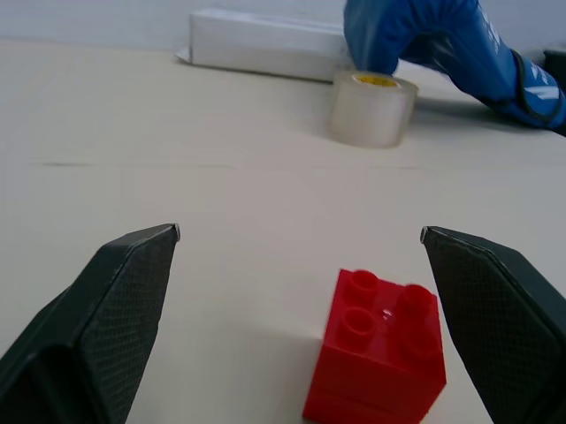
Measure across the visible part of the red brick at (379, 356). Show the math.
Physical size ≈ 3.2 cm
Edge pixels: (323, 342), (445, 373)
Apparent size = √((445 − 323)² + (373 − 342)²) = 126 px
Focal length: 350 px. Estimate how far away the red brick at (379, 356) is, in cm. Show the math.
Distance = focal length × physical size / apparent size = 350 × 3.2 / 126 = 8.9 cm
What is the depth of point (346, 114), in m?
0.331
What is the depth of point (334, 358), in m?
0.095
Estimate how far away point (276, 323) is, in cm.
13.5
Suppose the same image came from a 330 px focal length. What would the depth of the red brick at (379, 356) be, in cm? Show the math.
Distance = focal length × physical size / apparent size = 330 × 3.2 / 126 = 8.4 cm
